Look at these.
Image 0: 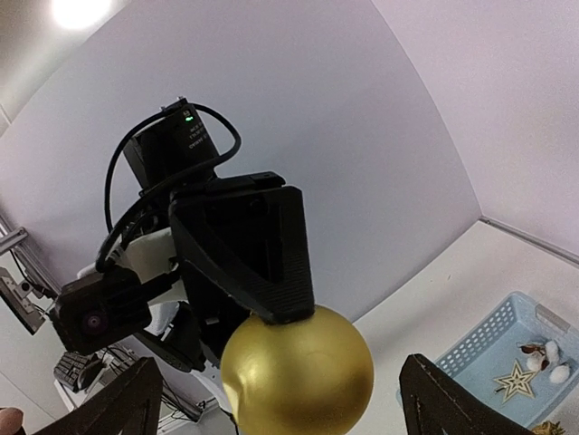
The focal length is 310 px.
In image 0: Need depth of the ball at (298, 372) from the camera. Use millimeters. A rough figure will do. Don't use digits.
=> eighty-two millimetres
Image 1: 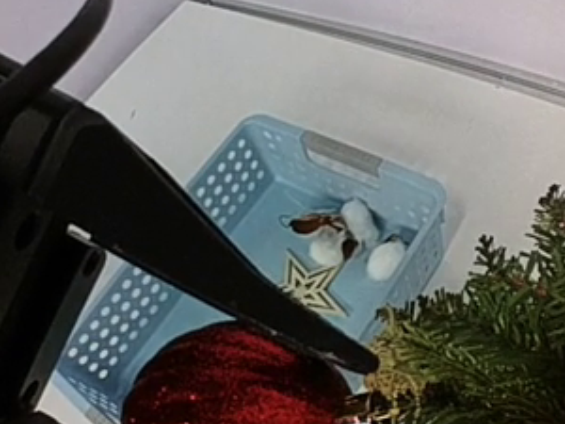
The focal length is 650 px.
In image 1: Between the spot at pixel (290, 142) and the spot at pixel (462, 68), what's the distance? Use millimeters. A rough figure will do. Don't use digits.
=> two hundred twenty-three millimetres
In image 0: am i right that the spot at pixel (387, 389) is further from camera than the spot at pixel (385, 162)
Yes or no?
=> no
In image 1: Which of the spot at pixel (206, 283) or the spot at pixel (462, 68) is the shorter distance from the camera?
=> the spot at pixel (206, 283)
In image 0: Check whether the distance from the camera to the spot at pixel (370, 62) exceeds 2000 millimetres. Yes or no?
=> no
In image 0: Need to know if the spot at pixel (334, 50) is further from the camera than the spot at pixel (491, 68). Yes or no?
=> yes
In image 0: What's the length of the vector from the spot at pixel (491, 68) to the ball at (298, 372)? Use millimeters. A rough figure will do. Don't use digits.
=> six hundred sixteen millimetres
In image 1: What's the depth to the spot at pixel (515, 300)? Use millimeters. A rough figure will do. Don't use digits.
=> one hundred ninety-six millimetres
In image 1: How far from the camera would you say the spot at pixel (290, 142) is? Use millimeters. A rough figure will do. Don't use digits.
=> five hundred seventy-two millimetres
